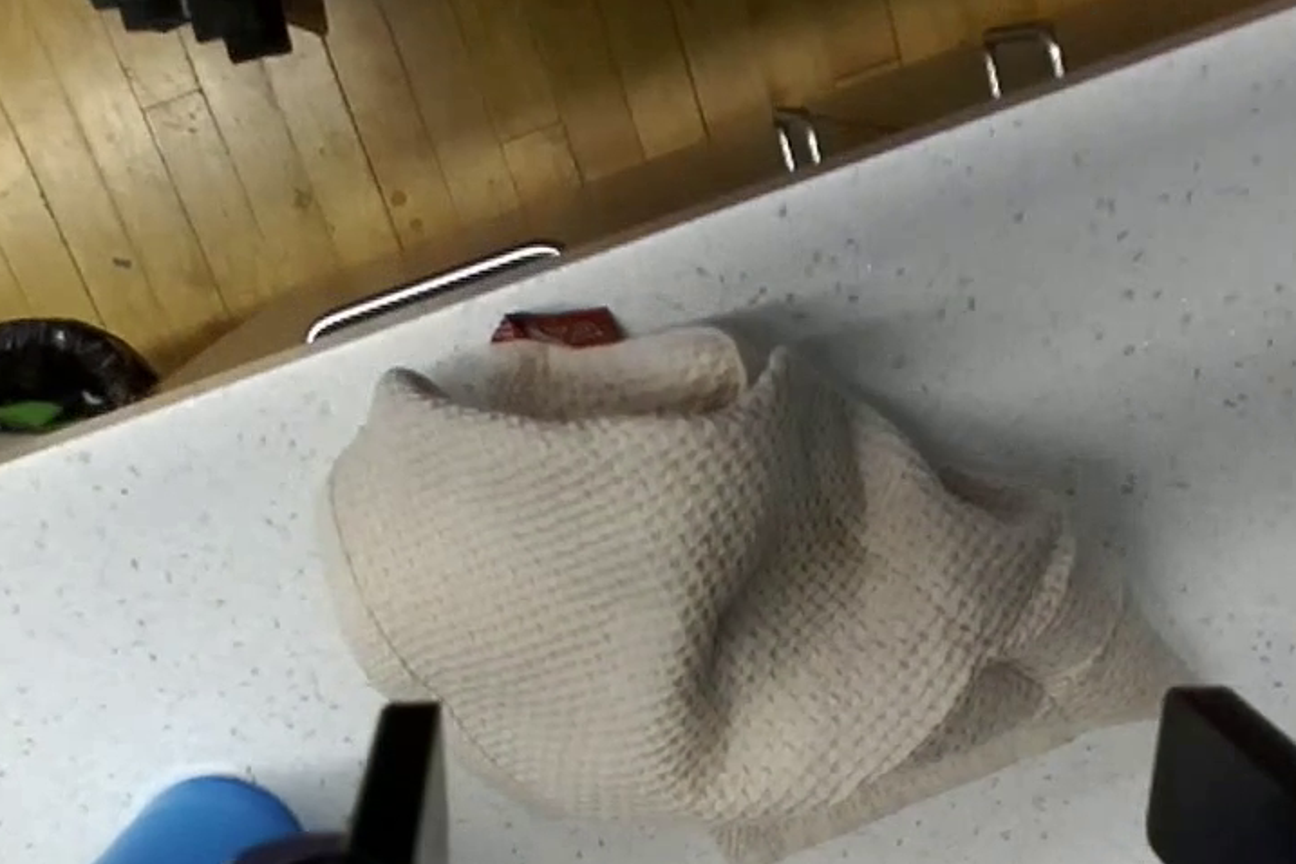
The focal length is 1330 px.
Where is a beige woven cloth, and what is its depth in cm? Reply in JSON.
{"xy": [745, 626], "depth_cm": 33.6}
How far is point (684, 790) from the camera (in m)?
0.352
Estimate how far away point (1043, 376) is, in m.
0.369
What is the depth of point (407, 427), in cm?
35.2
